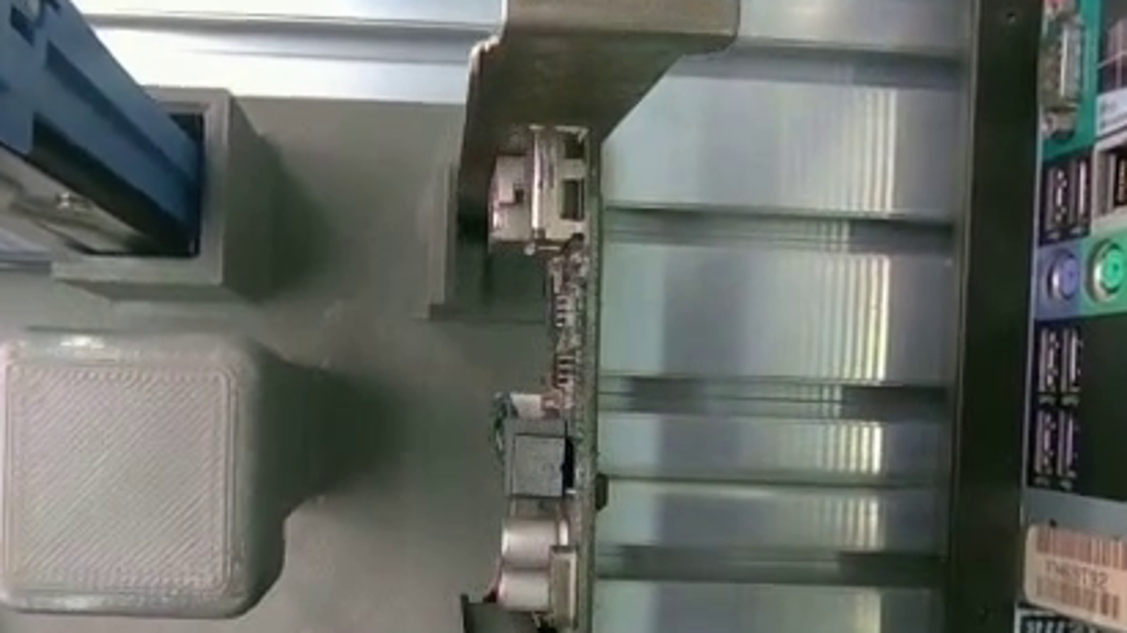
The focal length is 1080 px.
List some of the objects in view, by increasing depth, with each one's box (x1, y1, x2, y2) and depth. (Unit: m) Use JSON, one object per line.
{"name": "gray plastic block", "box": [417, 164, 546, 326], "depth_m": 0.215}
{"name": "gray plastic block", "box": [52, 90, 282, 304], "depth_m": 0.219}

